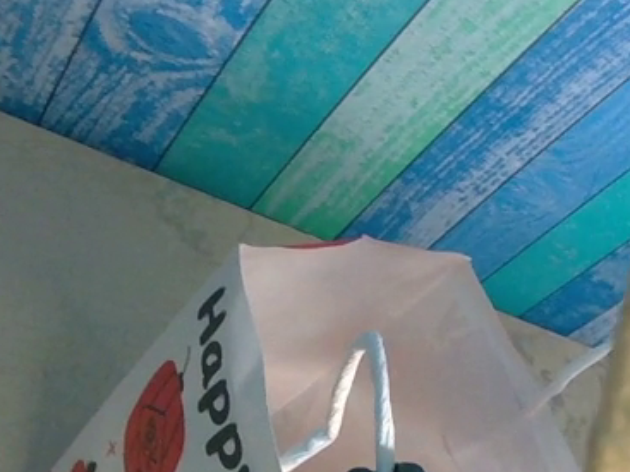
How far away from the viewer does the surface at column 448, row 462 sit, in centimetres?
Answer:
The surface at column 448, row 462 has a depth from the camera of 27.9cm.
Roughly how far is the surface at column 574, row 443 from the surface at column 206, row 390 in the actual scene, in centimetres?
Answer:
Measured point to point, the surface at column 574, row 443 and the surface at column 206, row 390 are 62.7cm apart.
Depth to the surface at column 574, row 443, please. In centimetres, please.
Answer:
Measured from the camera, the surface at column 574, row 443 is 70.9cm away.
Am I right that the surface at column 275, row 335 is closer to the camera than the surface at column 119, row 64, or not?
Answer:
Yep.
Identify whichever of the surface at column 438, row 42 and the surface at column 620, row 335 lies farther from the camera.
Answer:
Comparing the surface at column 438, row 42 with the surface at column 620, row 335, the object at greater depth is the surface at column 438, row 42.
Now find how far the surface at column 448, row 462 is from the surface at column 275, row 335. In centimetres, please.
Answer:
Straight-line distance, the surface at column 275, row 335 to the surface at column 448, row 462: 9.4cm.
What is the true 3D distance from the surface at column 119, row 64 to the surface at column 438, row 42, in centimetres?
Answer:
The actual distance between the surface at column 119, row 64 and the surface at column 438, row 42 is close to 24.1cm.
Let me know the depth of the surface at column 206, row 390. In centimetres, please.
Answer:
The surface at column 206, row 390 has a depth from the camera of 20.1cm.
